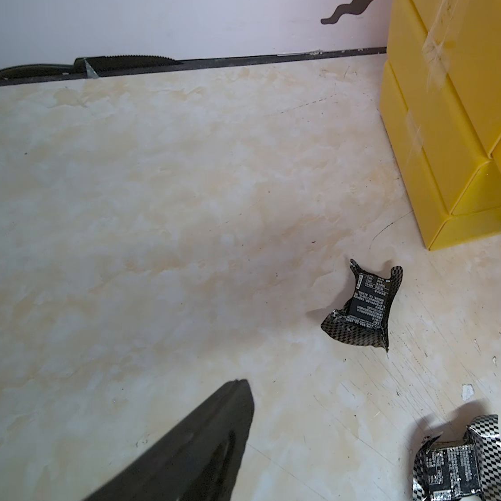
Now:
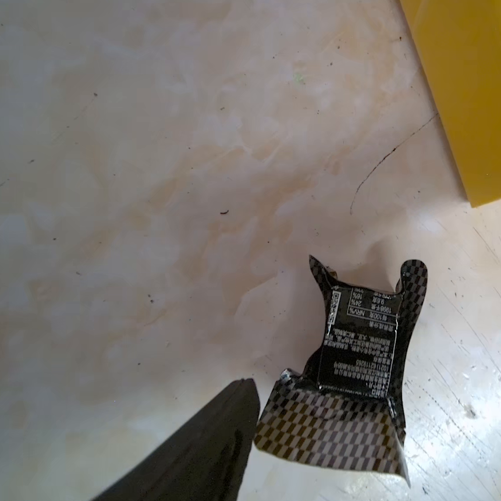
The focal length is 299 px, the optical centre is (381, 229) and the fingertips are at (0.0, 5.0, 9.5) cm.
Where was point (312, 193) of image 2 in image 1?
[352, 238]
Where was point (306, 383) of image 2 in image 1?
[343, 313]
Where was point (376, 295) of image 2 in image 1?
[378, 278]
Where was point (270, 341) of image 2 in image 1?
[327, 301]
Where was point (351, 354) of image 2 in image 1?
[365, 303]
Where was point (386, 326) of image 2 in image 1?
[382, 293]
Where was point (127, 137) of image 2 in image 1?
[278, 208]
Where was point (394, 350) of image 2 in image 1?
[385, 304]
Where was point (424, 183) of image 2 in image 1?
[405, 239]
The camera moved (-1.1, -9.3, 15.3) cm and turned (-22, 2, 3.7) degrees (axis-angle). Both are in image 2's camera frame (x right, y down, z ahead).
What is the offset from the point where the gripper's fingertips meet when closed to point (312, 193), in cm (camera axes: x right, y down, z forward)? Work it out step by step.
In image 1: (352, 238)
Lens distortion: small
Without the rotation = (352, 238) rotated by (22, -2, -3.7) degrees = (336, 121)
Shift in y = 121 - 193 = -72 px
Pixels from centre = 121 - 229 = -108 px
Depth = (focal length * move down - pixels from centre * move ahead) / shift = (299 * (-9.3) - (-108) * 15.3) / (-72) = (-2780.7 - (-1652.4)) / (-72) = -1128.3 / (-72) = 15.7 cm
Right of the camera = (x - centre x) * depth / focal length = (312 - 381) * 15.7 / 299 = -3.6 cm
Down from the camera = (y - centre y) * depth / focal length = (193 - 229) * 15.7 / 299 = -1.9 cm
Offset = (right, down, depth) - fingertips = (-3.6, -1.9, 15.7) - (0.0, 5.0, 9.5) = (-3.6, -6.9, 6.2) cm
Between the fingers? no
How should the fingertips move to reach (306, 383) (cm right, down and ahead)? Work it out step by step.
In image 1: (343, 313)
Lens distortion: small
Without the rotation = (343, 313) rotated by (22, -2, -3.7) degrees = (335, 199)
Shift in y = 199 - 383 = -184 px
Pixels from centre = 199 - 229 = -30 px
Depth = (focal length * move down - pixels from centre * move ahead) / shift = (299 * (-9.3) - (-30) * 15.3) / (-184) = (-2780.7 - (-459)) / (-184) = -2321.7 / (-184) = 12.6 cm
Right of the camera ~ -3.2 cm
Down from the camera ~ 6.1 cm
Offset = (right, down, depth) - fingertips = (-3.2, 6.1, 12.6) - (0.0, 5.0, 9.5) = (-3.2, 1.1, 3.1) cm
Between the fingers? no
